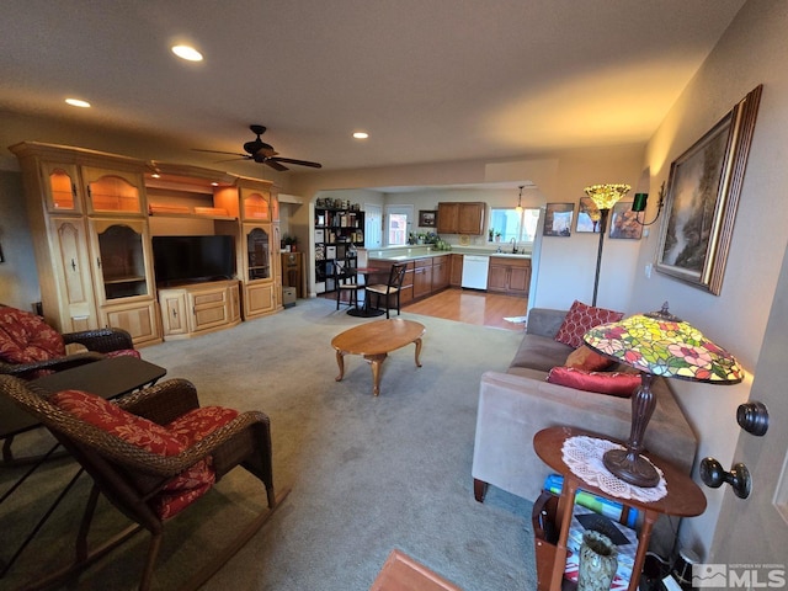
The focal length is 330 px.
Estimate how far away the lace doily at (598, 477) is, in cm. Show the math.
Endpoints: (562, 443), (666, 495)
True size ≈ 40.7 cm
Size in pixels = √((666 - 562)² + (495 - 443)²) = 116 px
Depth = focal length · true size / size in pixels = 330 · 40.7 / 116 = 115.8 cm
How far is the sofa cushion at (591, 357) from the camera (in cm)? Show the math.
Endpoints: (571, 352), (605, 370)
True size ≈ 24.1 cm
Size in pixels = √((605 - 571)² + (370 - 352)²) = 38 px
Depth = focal length · true size / size in pixels = 330 · 24.1 / 38 = 209.3 cm
